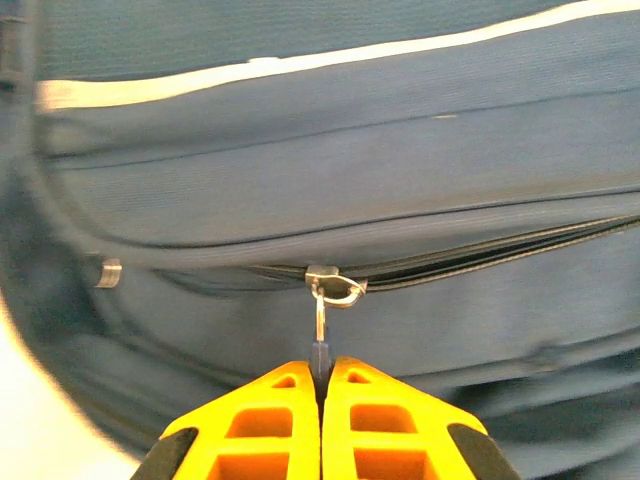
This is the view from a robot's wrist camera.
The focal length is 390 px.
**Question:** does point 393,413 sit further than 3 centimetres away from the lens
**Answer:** yes

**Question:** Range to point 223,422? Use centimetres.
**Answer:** 6.5 centimetres

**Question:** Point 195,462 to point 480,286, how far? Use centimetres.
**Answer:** 9.6 centimetres

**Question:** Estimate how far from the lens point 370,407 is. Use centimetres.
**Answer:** 7.2 centimetres

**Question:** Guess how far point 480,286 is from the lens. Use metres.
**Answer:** 0.121 metres

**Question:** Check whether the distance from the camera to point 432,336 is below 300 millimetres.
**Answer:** yes

